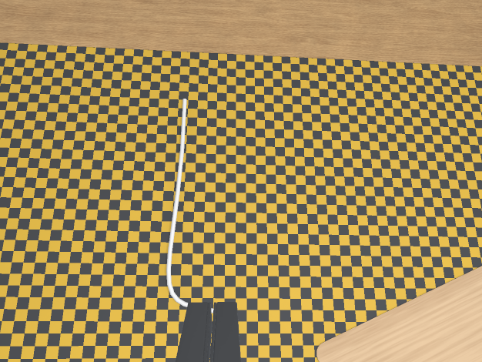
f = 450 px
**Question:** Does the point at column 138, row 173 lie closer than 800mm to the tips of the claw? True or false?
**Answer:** true

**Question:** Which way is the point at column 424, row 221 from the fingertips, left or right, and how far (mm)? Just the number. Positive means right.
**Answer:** 195

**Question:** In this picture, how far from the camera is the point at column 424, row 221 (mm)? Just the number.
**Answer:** 458

